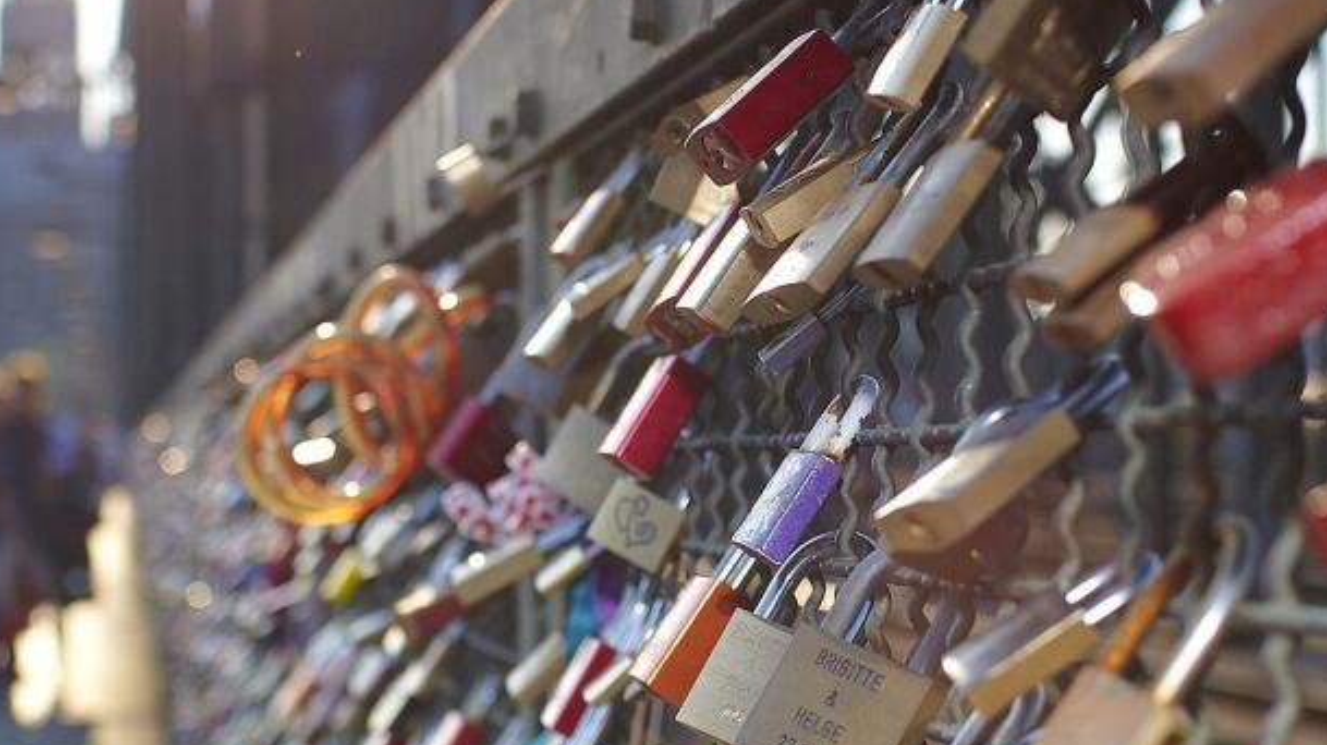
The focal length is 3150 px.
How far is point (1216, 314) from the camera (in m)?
0.445
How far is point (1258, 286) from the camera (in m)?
0.446
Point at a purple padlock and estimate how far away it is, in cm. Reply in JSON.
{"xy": [805, 478], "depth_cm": 64.8}
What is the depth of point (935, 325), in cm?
63.2
